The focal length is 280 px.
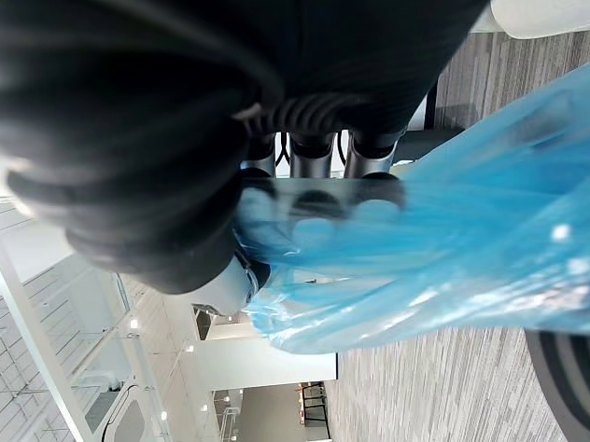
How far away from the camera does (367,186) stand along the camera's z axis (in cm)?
8.6

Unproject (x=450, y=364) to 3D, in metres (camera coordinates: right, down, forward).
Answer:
(0.788, 0.730, 1.437)

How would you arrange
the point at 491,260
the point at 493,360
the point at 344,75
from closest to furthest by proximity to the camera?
the point at 344,75
the point at 491,260
the point at 493,360

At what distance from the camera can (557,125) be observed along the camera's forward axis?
85mm

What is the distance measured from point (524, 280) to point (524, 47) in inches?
49.17

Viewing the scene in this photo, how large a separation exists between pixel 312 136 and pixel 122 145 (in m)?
0.078

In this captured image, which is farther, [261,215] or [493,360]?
[493,360]

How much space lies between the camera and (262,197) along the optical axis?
0.281 ft

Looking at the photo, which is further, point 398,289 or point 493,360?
point 493,360

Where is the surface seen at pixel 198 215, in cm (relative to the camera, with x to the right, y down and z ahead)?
(-2.1, -0.1, 5.9)

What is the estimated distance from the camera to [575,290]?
80mm

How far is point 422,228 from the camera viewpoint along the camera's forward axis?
0.087 meters

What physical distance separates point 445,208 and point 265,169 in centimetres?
6.7

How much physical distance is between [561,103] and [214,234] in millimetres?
108

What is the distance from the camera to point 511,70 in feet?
3.317

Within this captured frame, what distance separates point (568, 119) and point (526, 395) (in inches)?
51.50

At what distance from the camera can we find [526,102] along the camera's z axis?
0.307 ft

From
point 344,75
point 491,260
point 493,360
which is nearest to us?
point 344,75

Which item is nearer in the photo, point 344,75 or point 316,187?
point 344,75

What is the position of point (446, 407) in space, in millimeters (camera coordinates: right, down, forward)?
(798, 983, 1476)

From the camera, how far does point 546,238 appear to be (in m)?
0.081

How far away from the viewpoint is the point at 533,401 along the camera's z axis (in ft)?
3.092

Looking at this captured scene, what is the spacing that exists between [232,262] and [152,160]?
0.042m
